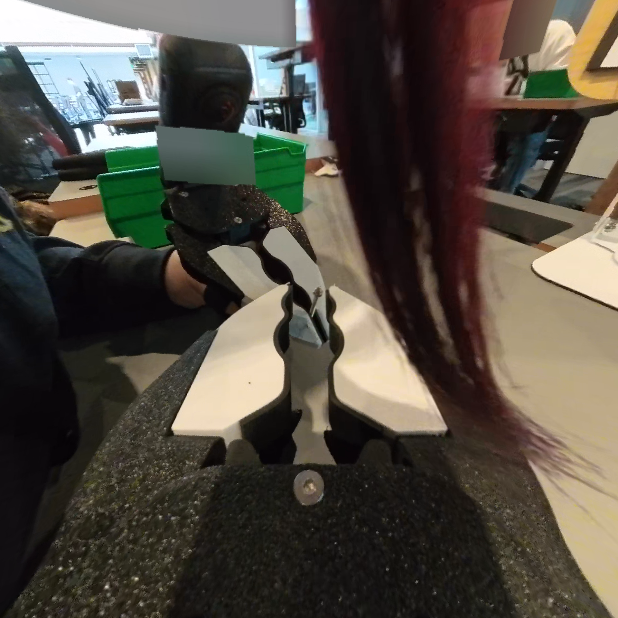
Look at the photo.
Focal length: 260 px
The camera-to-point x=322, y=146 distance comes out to 79 cm.
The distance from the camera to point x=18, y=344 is 13 cm.
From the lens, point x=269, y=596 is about 4 cm away.
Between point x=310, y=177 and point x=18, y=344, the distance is 64 cm.
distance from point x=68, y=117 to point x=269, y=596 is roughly 471 cm
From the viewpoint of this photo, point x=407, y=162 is 5 cm away.
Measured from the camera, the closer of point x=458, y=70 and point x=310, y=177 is point x=458, y=70.
